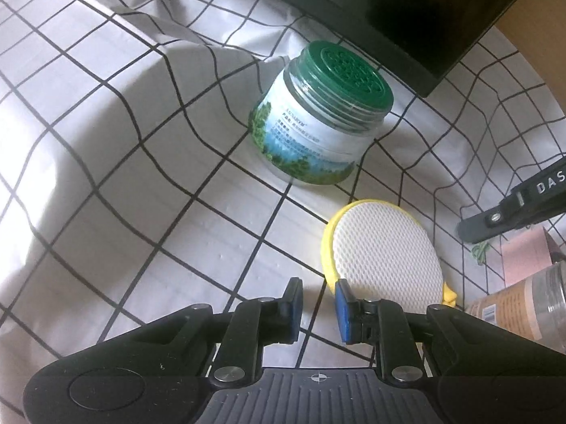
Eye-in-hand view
When the grid-patterned cloth and the green-lidded jar are compared by distance to the camera, the closer is the grid-patterned cloth.
As the crow flies, the grid-patterned cloth @ x=115, y=189 to the green-lidded jar @ x=321, y=116 is one hundred twenty millimetres.
The green-lidded jar is approximately seventy-two millimetres in width.
